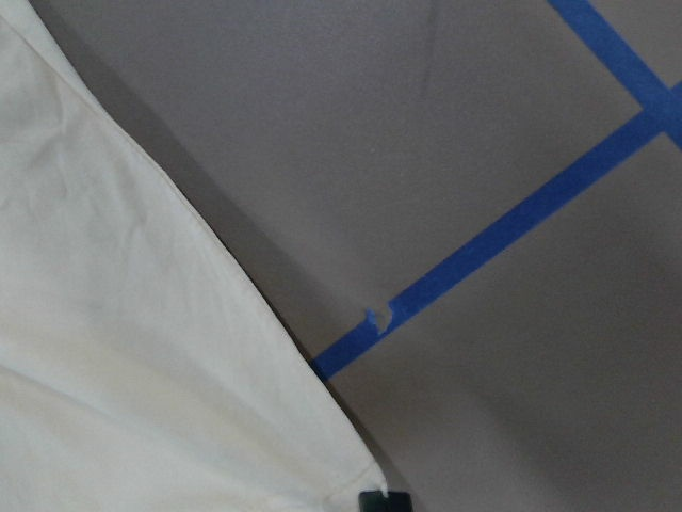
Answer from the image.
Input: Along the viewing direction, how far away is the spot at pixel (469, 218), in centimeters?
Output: 18.7cm
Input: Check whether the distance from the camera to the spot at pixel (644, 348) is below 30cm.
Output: Yes
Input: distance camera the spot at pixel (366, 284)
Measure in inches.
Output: 7.7in
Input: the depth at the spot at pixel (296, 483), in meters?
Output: 0.182m
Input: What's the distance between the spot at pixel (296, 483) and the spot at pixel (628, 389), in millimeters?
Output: 124mm
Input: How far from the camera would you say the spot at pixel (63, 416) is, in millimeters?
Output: 212mm
